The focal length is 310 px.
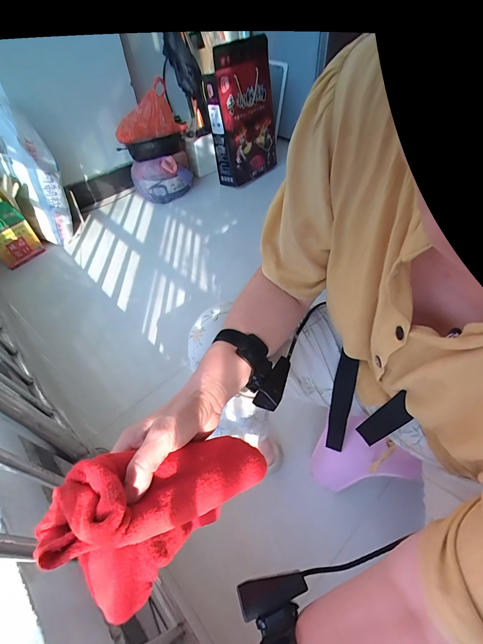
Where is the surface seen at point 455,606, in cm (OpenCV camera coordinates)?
(14.2, 18.9, 20.8)

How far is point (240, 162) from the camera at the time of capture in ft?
5.17

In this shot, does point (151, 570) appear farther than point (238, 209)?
No

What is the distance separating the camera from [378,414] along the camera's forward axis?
16.74 inches

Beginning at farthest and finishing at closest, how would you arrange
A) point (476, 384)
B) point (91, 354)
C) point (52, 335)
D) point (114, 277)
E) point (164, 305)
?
point (91, 354) > point (52, 335) > point (114, 277) > point (164, 305) > point (476, 384)

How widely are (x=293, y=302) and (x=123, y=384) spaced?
6.386ft

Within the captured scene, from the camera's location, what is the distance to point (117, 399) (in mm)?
2090

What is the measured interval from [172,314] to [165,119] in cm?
93.6

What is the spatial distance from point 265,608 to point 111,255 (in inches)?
52.66

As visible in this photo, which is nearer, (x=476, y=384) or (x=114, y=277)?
(x=476, y=384)

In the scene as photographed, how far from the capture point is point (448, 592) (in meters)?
0.21

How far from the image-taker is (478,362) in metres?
0.21

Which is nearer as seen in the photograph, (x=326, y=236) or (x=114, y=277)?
(x=326, y=236)

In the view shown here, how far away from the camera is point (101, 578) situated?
25.1 cm

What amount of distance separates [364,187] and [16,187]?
1409mm

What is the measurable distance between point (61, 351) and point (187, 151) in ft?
4.17

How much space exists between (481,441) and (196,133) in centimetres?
184.4

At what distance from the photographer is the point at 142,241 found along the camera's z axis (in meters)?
1.39

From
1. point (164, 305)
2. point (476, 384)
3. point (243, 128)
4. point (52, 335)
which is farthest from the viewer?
point (52, 335)

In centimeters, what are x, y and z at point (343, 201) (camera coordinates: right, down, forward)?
(9.1, -10.8, 28.0)

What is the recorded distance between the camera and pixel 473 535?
0.22 meters

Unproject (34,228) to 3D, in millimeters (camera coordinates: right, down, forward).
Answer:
(-899, -406, 1362)

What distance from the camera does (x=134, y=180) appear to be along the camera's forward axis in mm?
1512
